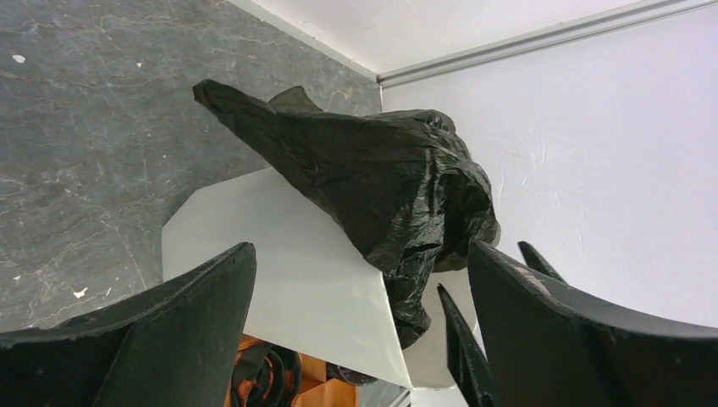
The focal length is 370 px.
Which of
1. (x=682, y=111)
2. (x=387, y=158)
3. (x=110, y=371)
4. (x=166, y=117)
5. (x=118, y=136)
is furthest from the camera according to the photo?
(x=682, y=111)

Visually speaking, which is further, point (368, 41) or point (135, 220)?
point (368, 41)

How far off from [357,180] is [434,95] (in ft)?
2.159

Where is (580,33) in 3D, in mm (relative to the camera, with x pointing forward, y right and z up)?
(667, 397, 315)

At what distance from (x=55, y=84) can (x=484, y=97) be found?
0.699 m

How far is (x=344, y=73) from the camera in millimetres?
716

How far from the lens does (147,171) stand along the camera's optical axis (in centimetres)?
38.2

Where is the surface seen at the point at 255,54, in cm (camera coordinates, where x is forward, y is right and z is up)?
(52.0, -15.7, 21.4)

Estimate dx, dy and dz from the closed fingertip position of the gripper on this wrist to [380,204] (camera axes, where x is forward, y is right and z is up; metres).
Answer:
(0.073, 0.011, 0.019)

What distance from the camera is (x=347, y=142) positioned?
0.224 m

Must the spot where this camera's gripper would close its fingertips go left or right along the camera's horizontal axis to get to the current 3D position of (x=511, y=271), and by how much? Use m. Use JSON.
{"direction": "right", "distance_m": 0.045}

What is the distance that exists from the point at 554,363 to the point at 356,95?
0.719m

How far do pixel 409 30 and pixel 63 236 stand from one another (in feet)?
1.964

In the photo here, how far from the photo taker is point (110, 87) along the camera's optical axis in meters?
0.356

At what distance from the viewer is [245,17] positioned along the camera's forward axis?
0.508 meters

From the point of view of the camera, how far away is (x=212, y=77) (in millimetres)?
455

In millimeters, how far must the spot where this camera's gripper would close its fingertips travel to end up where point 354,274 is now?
110

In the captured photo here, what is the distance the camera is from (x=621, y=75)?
2.118 ft

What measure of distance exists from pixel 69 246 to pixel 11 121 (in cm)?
11.0

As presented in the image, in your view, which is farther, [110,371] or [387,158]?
[387,158]

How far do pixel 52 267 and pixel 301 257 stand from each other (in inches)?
8.65

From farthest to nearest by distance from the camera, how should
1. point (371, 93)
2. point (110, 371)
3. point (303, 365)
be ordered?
1. point (371, 93)
2. point (303, 365)
3. point (110, 371)

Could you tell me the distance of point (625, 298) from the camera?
2.122 feet

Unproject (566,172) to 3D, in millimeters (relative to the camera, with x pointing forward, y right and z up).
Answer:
(692, 382, 61)

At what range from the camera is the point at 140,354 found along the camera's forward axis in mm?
73

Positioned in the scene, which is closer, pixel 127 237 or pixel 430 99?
pixel 127 237

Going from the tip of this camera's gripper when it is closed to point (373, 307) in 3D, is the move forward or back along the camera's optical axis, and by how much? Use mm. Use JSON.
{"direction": "forward", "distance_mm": 93}
